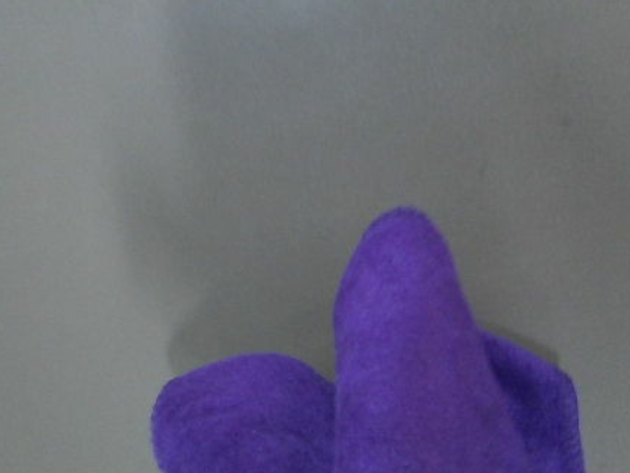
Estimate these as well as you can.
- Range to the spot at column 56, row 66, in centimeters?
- 26.9 centimeters
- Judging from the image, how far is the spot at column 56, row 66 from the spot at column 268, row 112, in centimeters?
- 8.8 centimeters
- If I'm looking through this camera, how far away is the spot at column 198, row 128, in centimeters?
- 26.7 centimeters
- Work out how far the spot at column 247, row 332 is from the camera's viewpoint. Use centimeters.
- 26.8 centimeters
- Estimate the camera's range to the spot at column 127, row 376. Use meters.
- 0.272 meters
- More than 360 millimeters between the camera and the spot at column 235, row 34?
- No
